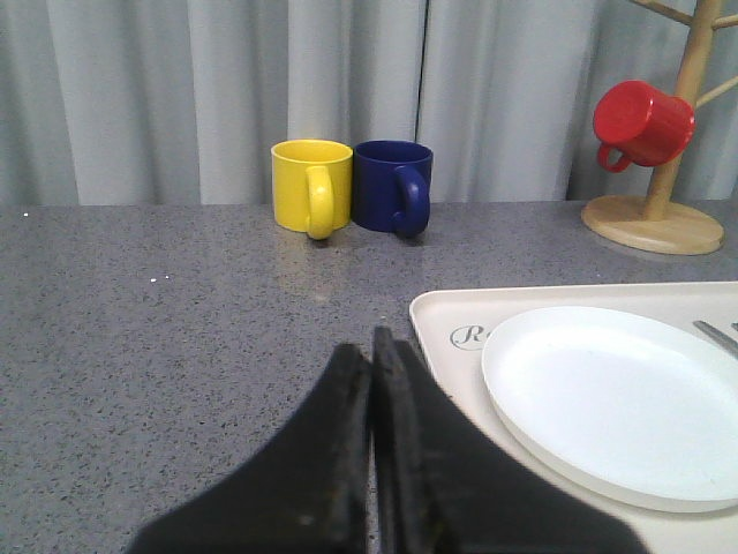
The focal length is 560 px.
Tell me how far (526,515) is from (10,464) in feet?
1.149

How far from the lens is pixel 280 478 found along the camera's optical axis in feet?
0.226

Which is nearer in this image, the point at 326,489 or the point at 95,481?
the point at 326,489

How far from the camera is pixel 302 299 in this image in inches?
19.40

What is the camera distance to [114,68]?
60.8 centimetres

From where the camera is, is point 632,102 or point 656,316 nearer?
point 656,316

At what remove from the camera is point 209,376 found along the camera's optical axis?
1.288ft

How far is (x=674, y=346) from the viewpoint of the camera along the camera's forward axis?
0.427 m

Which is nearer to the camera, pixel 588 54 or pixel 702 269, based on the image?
pixel 702 269

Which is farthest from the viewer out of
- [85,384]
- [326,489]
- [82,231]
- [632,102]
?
[82,231]

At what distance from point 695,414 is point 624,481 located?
0.091 m

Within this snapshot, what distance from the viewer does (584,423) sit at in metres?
0.366

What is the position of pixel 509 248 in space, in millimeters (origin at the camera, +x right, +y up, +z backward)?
(149, 3, -608)

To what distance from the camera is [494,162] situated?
712 millimetres

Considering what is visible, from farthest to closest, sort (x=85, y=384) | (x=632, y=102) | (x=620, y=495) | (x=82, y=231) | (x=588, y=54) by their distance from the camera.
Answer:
1. (x=588, y=54)
2. (x=82, y=231)
3. (x=632, y=102)
4. (x=85, y=384)
5. (x=620, y=495)

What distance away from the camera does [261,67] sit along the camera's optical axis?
643 mm

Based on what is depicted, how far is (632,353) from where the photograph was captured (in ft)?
1.425

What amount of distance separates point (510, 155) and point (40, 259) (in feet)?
1.740

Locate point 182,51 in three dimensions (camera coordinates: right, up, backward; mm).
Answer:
(-204, 217, -620)

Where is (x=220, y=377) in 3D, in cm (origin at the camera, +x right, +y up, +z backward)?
(-10.3, -8.7, -39.2)

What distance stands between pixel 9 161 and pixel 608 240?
68.7 cm

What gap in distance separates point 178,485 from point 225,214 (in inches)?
15.50

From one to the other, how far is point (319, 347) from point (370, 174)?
0.791 feet
